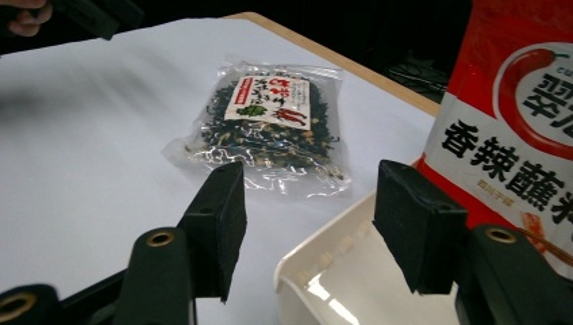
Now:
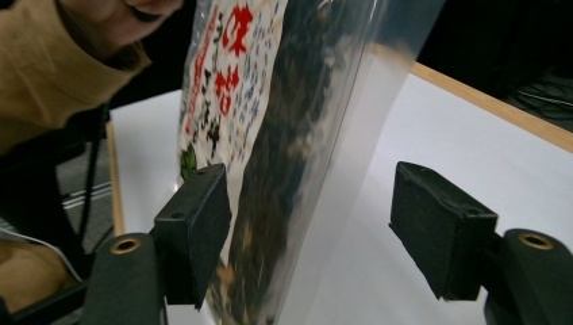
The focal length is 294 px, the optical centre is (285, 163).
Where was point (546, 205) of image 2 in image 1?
[378, 135]
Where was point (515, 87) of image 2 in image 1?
[386, 66]
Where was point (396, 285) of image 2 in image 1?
[258, 207]
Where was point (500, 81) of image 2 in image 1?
[374, 61]
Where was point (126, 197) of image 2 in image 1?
out of view
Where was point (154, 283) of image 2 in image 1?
on the gripper
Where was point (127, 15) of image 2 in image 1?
out of view
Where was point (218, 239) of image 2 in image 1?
on the gripper
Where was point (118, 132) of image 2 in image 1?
out of view
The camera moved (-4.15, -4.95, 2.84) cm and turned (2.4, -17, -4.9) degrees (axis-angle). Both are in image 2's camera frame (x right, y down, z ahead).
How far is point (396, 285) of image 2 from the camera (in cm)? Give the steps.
Match in image 1: (258, 207)
Lens distortion: small
Without the rotation = (258, 207) rotated by (-2.4, 17, 4.9) degrees = (342, 222)
Disparity in y = 222 − 285 = -63 px
Pixels from centre = 222 − 163 = 59 px
Depth = (focal length × move down − pixels from centre × move ahead) ÷ disparity = (294 × (-4.95) − 59 × 2.84) ÷ (-63) = (-1455.3 − 167.56) ÷ (-63) = -1622.86 ÷ (-63) = 25.8 cm
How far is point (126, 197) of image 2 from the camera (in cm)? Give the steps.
Match in image 1: out of view, so can't triangulate
Estimated depth ≈ 35.9 cm
